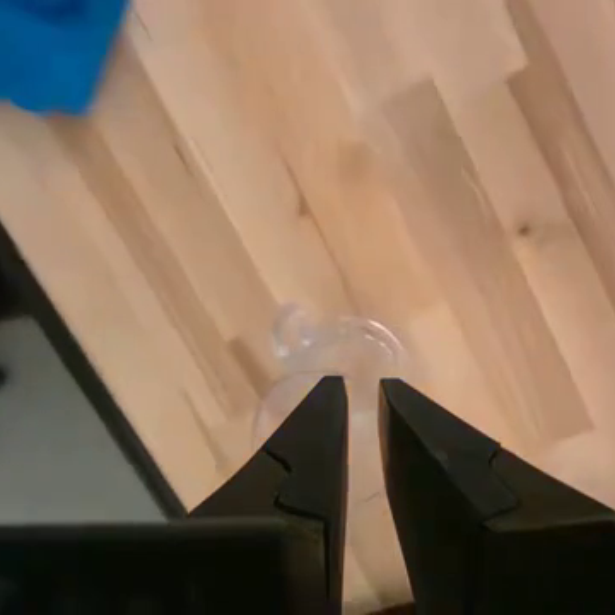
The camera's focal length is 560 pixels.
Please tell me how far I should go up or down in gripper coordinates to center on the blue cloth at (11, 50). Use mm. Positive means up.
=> 79
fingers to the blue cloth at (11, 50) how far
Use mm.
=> 289
